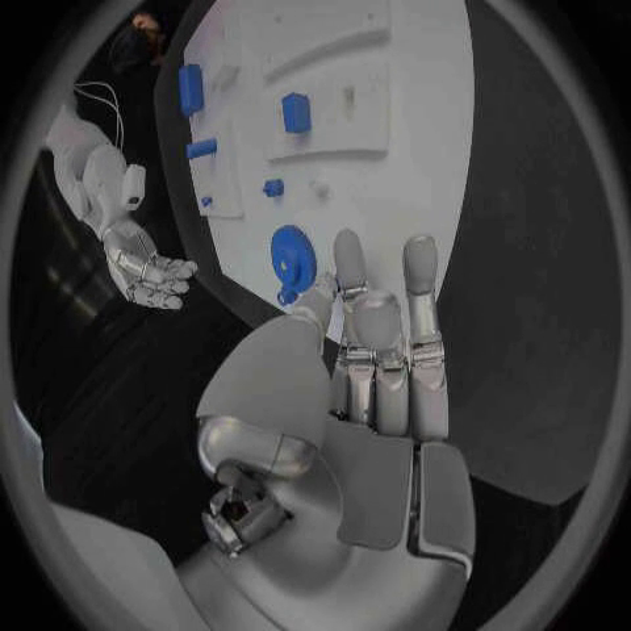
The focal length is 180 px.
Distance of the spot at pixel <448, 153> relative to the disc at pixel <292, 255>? 5.7 inches.
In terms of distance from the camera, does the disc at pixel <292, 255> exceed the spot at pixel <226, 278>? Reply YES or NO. NO.
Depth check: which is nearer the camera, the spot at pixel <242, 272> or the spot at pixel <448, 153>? The spot at pixel <448, 153>.
